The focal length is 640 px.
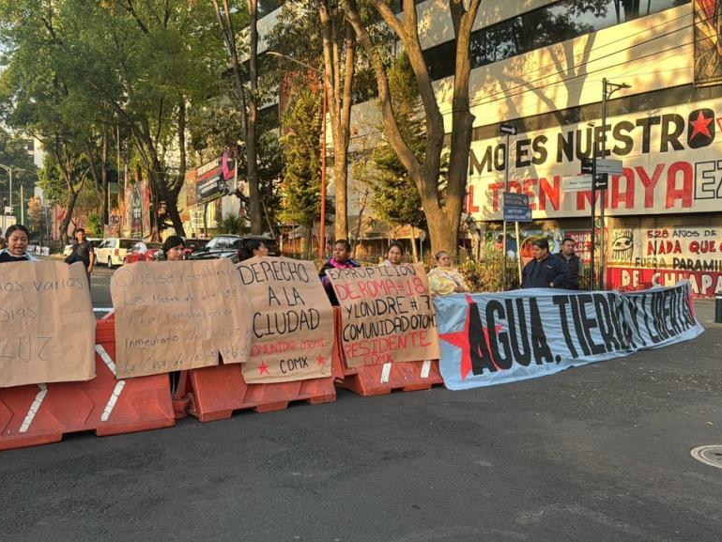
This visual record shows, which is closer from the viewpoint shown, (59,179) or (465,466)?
(465,466)

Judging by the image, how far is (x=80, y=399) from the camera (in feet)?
18.4

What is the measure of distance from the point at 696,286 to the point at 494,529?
18.2 m

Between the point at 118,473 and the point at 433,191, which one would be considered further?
the point at 433,191

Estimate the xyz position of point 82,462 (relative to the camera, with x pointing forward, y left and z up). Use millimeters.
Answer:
(4893, 2168, -1489)

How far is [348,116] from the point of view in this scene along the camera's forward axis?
74.4ft

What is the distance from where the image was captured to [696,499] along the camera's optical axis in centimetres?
438

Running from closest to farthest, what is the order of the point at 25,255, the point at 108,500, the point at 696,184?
the point at 108,500, the point at 25,255, the point at 696,184

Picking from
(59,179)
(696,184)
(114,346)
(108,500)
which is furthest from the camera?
(59,179)

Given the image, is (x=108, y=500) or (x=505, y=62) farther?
(x=505, y=62)

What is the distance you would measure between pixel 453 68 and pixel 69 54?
57.4 ft

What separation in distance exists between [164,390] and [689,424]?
4968mm

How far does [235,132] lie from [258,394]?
104 feet

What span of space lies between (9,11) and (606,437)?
4051 cm

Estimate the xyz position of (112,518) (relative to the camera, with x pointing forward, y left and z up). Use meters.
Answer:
(3.88, 1.53, -1.52)

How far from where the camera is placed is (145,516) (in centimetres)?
391

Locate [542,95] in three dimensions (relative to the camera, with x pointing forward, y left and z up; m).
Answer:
(23.77, -6.54, 6.36)

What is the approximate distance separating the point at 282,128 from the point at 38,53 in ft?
44.9

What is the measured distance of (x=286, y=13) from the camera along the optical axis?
85.1ft

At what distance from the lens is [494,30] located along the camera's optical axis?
25.8m

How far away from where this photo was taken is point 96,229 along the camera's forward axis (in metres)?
62.3

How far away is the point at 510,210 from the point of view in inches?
637

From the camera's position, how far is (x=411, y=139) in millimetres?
26164
